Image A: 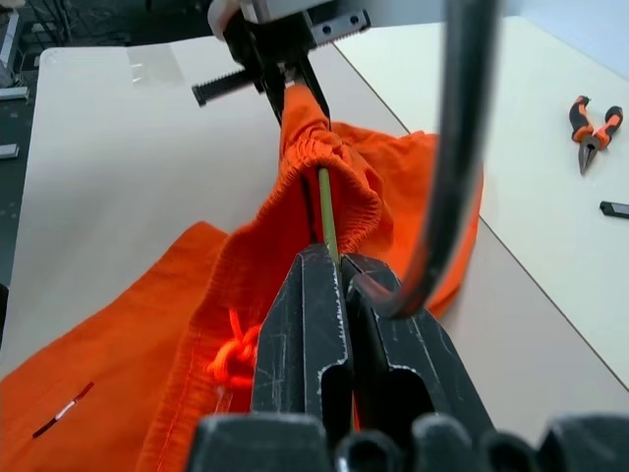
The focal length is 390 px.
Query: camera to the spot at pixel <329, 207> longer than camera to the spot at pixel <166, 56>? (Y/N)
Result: N
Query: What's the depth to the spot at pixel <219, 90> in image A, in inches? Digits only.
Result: 9.9
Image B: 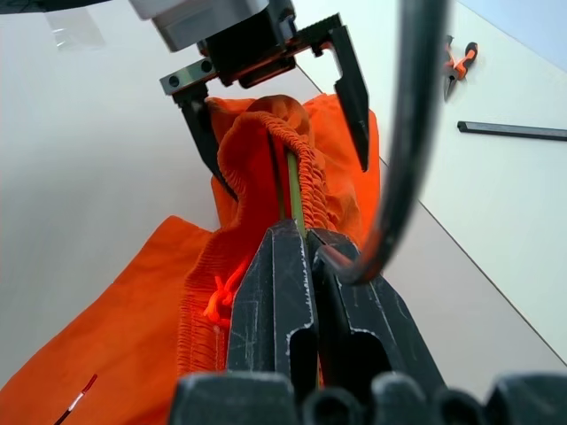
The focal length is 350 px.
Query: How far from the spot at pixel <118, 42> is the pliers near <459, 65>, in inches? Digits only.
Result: 18.7
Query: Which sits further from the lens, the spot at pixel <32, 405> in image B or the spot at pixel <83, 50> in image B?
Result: spot at pixel <83, 50> in image B
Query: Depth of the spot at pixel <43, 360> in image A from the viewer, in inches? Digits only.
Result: 9.3
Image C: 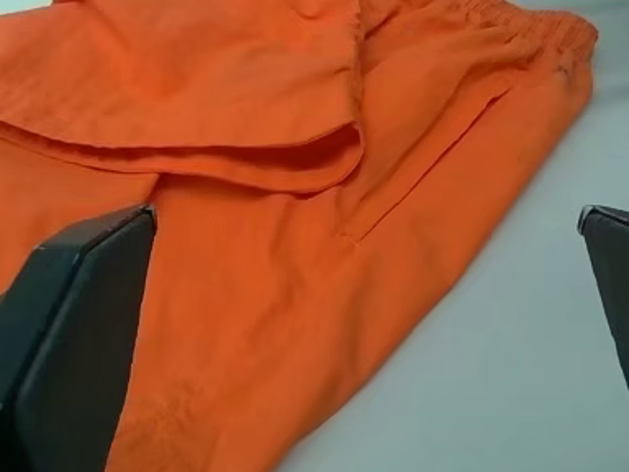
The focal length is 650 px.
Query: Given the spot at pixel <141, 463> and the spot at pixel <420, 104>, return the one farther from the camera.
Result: spot at pixel <420, 104>
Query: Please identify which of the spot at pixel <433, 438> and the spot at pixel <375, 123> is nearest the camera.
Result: spot at pixel <433, 438>
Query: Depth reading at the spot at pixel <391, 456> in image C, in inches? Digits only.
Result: 8.3
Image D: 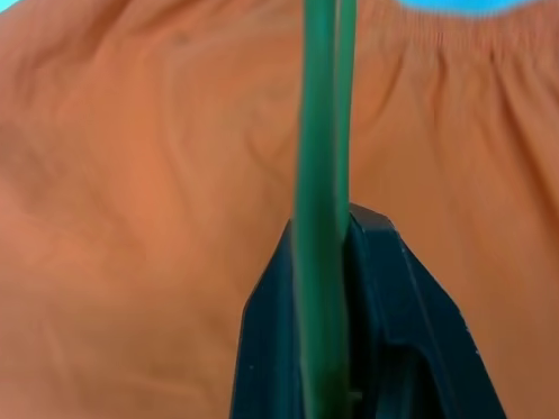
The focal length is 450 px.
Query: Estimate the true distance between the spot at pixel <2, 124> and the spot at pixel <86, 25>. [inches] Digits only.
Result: 2.6
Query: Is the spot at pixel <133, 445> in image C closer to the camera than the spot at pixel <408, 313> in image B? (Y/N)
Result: N
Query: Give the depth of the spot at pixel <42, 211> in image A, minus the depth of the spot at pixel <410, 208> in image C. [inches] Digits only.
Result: 2.2
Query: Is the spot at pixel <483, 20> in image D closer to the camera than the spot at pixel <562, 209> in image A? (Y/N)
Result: Y
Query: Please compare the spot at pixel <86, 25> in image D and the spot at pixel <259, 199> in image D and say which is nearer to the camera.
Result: spot at pixel <259, 199> in image D
